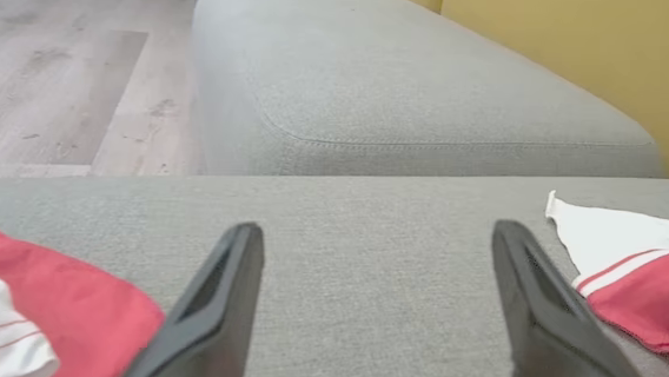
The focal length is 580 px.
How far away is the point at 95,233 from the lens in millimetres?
332

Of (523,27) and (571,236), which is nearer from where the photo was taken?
(571,236)

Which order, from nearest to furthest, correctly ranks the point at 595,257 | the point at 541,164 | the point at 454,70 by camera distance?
the point at 595,257 → the point at 541,164 → the point at 454,70

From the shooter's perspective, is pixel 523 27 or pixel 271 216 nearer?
pixel 271 216

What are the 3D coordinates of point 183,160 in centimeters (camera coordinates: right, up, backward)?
(-32.6, 6.0, -128.1)

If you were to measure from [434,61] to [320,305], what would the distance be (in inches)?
26.09

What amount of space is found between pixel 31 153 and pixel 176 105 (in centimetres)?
43.5

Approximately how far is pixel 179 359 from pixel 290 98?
652mm

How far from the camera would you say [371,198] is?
1.324ft

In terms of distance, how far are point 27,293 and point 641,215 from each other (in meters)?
0.386

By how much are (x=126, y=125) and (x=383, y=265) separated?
49.15 inches

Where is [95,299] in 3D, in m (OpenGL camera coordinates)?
(-0.095, -0.045, -0.237)

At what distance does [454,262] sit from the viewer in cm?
32.6

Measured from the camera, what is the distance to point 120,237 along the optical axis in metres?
0.329

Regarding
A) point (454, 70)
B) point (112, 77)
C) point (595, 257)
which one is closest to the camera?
point (595, 257)

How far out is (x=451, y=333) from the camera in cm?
26.8

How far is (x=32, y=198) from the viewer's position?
36.8 centimetres

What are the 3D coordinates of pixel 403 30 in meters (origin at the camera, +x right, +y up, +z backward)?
(0.127, 0.289, -1.052)

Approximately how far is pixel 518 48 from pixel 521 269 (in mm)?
1239

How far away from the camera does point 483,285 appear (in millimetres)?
307

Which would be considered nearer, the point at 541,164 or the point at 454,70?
the point at 541,164

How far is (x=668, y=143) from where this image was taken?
79.8 cm

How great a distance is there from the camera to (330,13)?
1.073 meters
